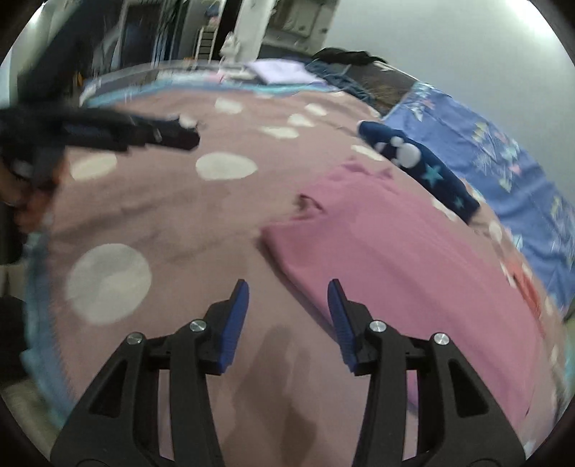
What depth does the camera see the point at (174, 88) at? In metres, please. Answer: I'd say 0.430m.
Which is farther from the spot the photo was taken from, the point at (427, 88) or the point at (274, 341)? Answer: The point at (427, 88) sits farther back.
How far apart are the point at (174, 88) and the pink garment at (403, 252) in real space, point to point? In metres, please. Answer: About 0.607m.
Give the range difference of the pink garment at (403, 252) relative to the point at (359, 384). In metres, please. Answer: 0.097m more distance.
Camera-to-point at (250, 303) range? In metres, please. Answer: About 0.139m from the camera.
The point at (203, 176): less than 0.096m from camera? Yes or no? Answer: No.
